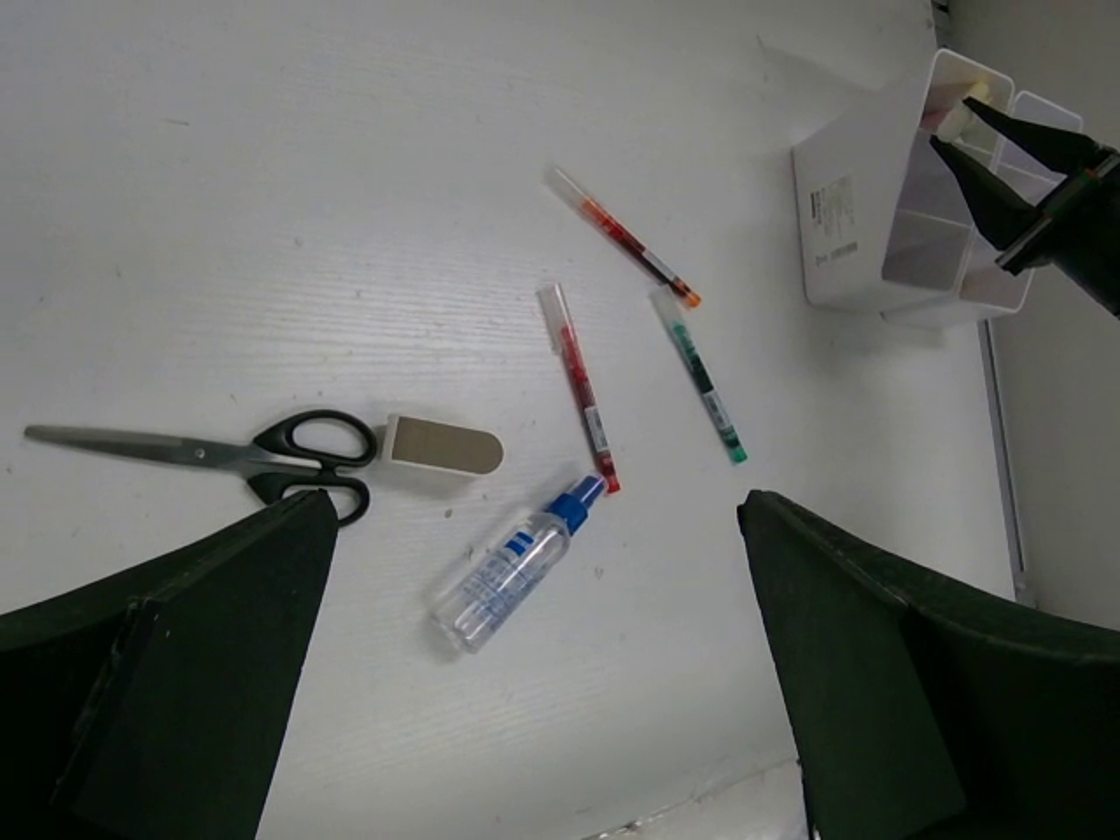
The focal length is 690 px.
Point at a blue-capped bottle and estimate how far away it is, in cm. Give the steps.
Position in the image: (483, 599)
Endpoints: (449, 635), (602, 482)
Span in the image = sqrt((602 - 449)**2 + (635 - 482)**2) = 216 px
Actual span ~ 13.0 cm
Depth = focal length * actual span / span in the image = 690 * 13.0 / 216 = 41.5 cm
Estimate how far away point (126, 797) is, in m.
0.079
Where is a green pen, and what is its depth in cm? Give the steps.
Position in the image: (667, 307)
Endpoints: (659, 291), (744, 461)
Span in the image = sqrt((744 - 659)**2 + (461 - 291)**2) = 190 px
Actual span ~ 14.0 cm
Depth = focal length * actual span / span in the image = 690 * 14.0 / 190 = 50.8 cm
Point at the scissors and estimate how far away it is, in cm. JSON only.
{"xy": [263, 462], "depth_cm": 35.2}
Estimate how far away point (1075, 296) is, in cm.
67.6
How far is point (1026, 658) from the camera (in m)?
0.061
